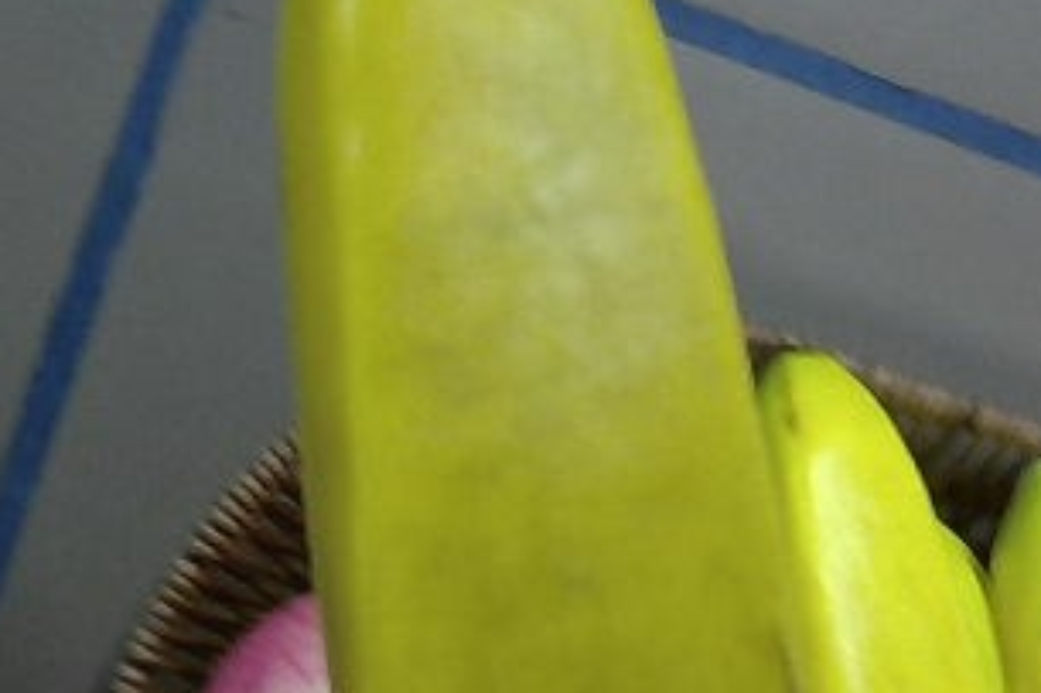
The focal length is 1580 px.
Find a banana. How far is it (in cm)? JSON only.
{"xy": [530, 452], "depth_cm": 11.8}
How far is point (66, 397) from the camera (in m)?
0.372
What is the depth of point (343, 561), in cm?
12.4
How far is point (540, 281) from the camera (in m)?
0.120
